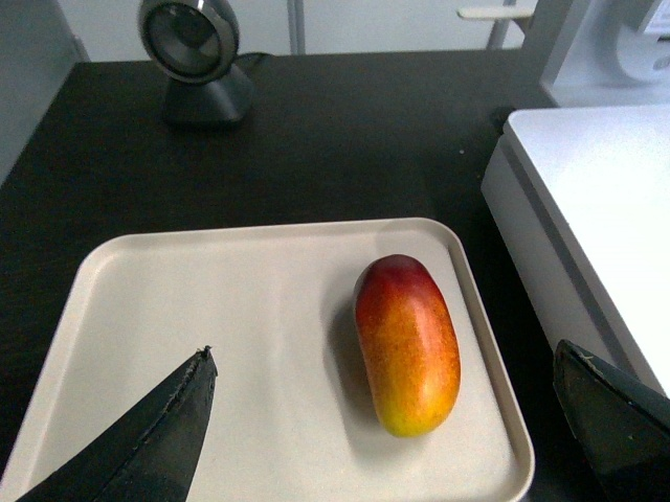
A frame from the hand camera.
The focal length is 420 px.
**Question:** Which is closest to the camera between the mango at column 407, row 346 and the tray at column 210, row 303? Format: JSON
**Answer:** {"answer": "mango"}

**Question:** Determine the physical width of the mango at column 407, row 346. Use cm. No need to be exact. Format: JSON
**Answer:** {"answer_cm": 6}

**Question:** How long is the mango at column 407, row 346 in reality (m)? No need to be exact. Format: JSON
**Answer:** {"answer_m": 0.11}

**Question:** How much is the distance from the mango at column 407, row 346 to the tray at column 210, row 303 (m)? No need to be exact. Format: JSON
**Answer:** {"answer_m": 0.16}

